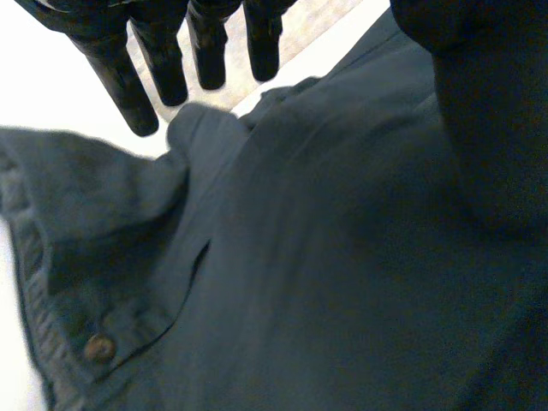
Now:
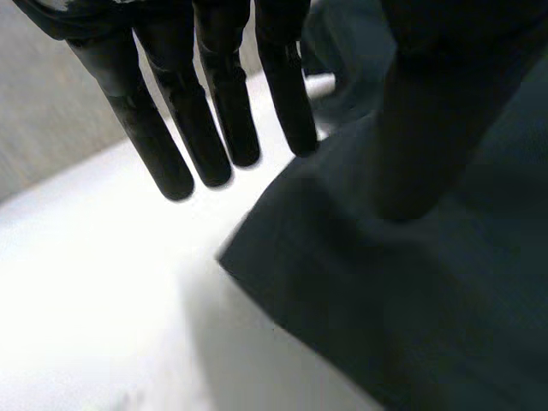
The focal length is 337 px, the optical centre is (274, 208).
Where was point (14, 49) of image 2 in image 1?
out of view
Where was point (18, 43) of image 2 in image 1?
out of view
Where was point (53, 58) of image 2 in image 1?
out of view
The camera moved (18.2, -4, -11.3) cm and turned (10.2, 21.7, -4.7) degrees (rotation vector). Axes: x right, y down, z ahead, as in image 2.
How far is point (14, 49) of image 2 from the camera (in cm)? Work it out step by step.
Match in image 1: out of view, so can't triangulate
Depth by eye ~ 53.7 cm
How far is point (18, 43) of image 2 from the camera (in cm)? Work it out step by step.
Match in image 1: out of view, so can't triangulate
Depth by eye ~ 53.6 cm
